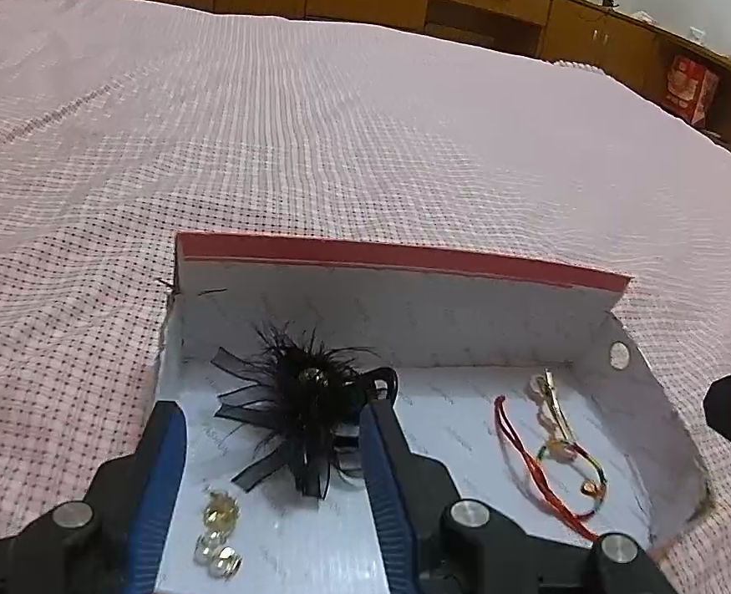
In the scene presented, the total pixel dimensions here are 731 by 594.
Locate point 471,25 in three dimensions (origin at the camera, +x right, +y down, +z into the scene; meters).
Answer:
(0.524, -1.199, 2.054)

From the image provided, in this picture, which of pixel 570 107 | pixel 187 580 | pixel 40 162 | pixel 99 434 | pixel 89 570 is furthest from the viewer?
pixel 570 107

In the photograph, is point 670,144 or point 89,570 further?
point 670,144

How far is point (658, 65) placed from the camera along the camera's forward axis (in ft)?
6.057

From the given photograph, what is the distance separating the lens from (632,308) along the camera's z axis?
39.2 centimetres

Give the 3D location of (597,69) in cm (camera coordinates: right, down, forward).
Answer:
(73.2, -66.7, 133.8)

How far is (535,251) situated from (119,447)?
0.350 meters

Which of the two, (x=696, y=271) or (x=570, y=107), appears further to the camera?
(x=570, y=107)

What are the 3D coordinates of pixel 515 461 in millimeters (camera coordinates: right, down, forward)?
(85, 88, 264)

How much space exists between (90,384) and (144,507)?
0.190 metres

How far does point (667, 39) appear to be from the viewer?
175.2 centimetres

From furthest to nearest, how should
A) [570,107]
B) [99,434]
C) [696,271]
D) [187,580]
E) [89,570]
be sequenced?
[570,107] → [696,271] → [99,434] → [187,580] → [89,570]

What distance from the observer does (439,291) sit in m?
0.274

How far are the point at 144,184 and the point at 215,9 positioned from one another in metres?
1.740

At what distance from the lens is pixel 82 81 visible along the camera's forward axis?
0.561 meters

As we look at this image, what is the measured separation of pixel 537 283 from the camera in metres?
0.282

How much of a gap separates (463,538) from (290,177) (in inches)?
15.97

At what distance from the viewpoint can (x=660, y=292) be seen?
420 millimetres

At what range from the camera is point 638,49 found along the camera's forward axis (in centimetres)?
188.0

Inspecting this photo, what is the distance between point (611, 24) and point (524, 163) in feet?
6.474

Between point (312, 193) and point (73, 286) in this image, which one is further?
point (312, 193)

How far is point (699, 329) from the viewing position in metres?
0.390

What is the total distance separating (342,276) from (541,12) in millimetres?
2300
